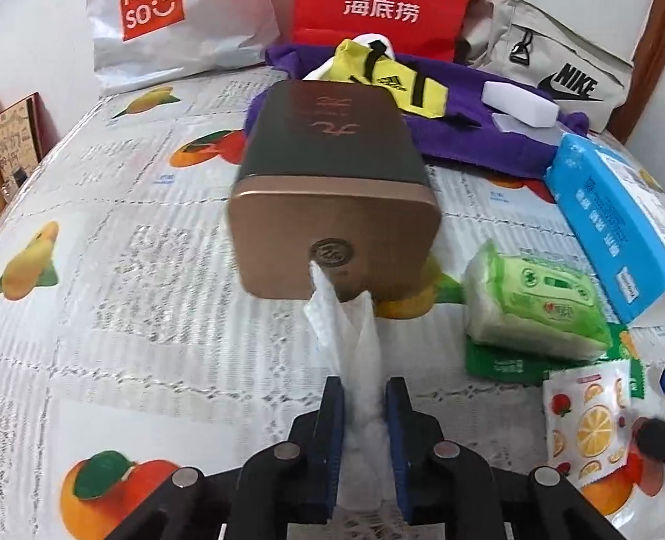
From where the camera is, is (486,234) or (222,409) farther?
(486,234)

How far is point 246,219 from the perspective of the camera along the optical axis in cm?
11.7

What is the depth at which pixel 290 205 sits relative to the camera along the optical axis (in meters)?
0.114

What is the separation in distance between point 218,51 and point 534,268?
402 millimetres

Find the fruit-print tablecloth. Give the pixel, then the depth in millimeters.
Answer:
[100, 307], 142 millimeters

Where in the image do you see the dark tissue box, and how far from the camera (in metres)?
[334,199], 0.113 metres

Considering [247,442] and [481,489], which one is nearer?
[481,489]

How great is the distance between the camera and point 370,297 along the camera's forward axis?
145 mm

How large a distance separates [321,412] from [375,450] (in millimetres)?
34

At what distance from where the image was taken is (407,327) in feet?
0.493

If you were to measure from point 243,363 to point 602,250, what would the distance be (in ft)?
0.794

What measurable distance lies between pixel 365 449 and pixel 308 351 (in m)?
0.048

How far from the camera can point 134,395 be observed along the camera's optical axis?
117 millimetres

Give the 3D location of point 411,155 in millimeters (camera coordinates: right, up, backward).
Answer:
(32, 49, -132)

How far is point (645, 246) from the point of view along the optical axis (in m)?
0.136

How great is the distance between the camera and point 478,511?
0.050 metres

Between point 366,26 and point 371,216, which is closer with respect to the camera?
point 371,216

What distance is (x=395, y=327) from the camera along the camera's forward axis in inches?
5.90

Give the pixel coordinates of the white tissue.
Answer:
[350,328]

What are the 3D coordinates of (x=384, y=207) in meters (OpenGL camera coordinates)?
(0.018, 0.023, -0.116)
